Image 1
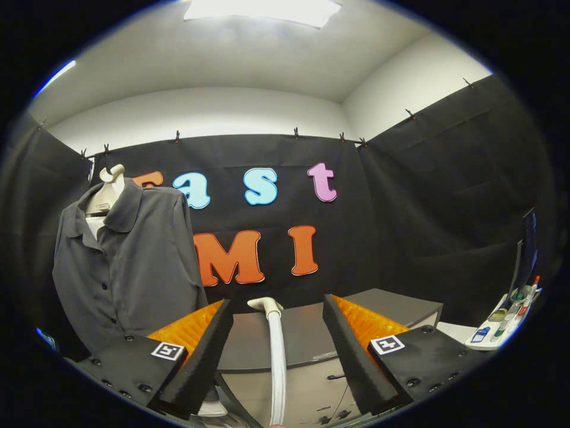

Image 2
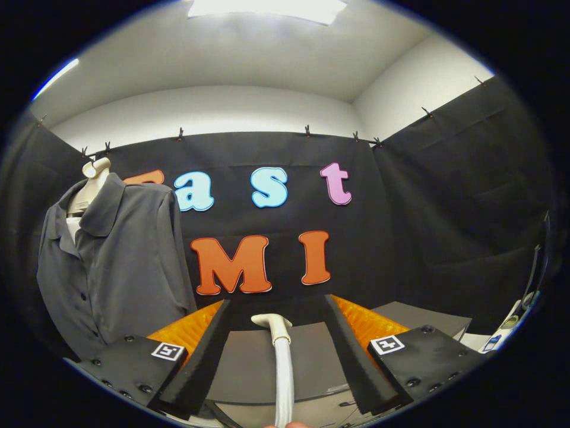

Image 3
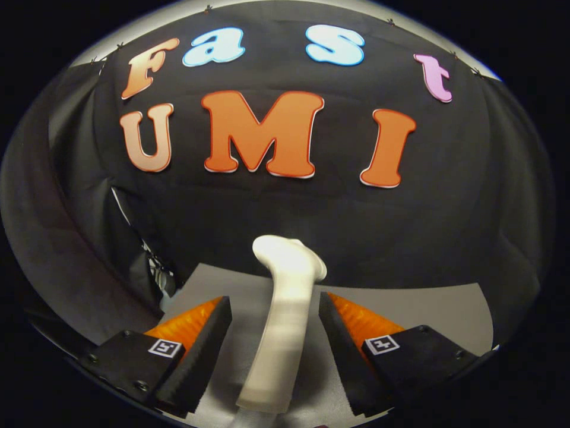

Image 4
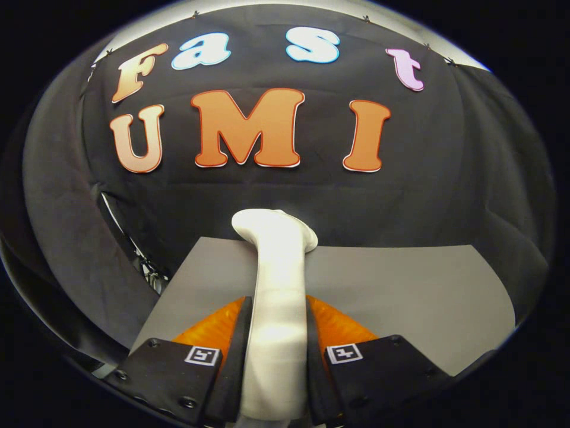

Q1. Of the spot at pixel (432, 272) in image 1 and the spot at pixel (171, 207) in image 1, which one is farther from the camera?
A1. The spot at pixel (432, 272) in image 1.

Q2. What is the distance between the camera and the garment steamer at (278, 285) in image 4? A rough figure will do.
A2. Around 120 millimetres.

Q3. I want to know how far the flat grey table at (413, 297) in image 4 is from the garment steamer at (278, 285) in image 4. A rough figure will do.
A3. Around 229 millimetres.

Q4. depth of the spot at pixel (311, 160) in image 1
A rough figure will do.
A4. Around 1251 millimetres.

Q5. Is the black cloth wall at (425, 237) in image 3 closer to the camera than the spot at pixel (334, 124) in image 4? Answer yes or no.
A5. No.

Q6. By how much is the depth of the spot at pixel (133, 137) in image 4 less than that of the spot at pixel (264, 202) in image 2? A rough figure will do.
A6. 451 millimetres.

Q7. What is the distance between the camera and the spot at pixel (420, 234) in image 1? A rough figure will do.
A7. Around 968 millimetres.

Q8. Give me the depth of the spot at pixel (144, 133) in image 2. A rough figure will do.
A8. Around 1365 millimetres.

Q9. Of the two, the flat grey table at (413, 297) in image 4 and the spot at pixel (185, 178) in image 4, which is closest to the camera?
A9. The flat grey table at (413, 297) in image 4.

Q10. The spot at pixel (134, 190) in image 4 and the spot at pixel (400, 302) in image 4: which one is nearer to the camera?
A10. The spot at pixel (400, 302) in image 4.

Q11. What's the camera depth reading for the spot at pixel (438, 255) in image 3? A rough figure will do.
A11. Around 720 millimetres.

